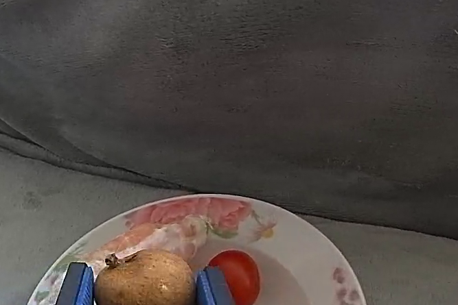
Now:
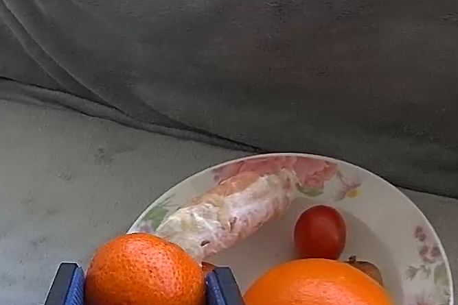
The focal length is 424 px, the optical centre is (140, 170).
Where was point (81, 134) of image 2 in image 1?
[13, 177]
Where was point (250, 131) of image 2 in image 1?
[170, 169]
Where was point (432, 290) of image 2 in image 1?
out of view
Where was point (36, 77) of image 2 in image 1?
out of view
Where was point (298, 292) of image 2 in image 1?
out of view
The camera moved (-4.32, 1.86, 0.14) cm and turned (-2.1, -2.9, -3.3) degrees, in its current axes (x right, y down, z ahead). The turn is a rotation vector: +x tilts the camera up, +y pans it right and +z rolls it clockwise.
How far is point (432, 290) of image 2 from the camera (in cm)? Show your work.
In image 1: out of view, so can't triangulate
Estimated depth ≈ 16.8 cm
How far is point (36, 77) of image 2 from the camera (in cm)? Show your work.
In image 1: out of view, so can't triangulate
Estimated depth ≈ 43.2 cm
